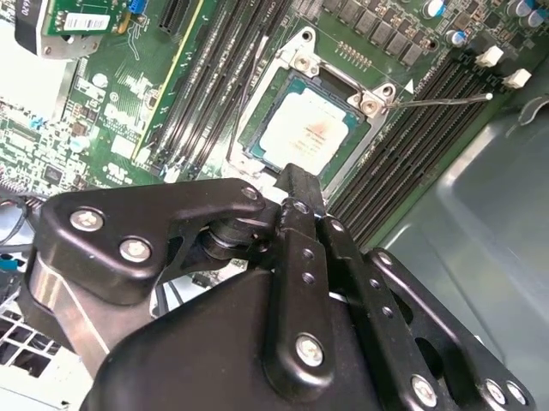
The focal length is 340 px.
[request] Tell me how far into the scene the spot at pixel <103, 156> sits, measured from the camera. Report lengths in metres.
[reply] 0.226 metres
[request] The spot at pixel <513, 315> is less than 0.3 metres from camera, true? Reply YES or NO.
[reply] YES
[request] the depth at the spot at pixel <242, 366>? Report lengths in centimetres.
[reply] 6.2 centimetres
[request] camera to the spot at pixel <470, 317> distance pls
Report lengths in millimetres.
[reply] 153 millimetres
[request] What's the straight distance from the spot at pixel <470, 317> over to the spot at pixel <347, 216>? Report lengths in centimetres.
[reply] 10.0 centimetres
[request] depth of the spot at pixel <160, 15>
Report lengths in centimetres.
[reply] 18.7 centimetres
